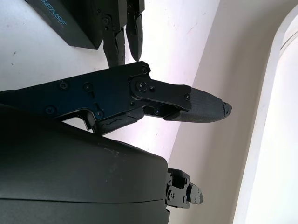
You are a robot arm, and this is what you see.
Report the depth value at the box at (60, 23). 16.3cm
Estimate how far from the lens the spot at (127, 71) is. 8.9cm
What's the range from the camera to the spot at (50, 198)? 5.6cm
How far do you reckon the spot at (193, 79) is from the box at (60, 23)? 55.5cm
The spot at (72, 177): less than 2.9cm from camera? No
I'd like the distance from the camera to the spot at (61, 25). 16.6cm
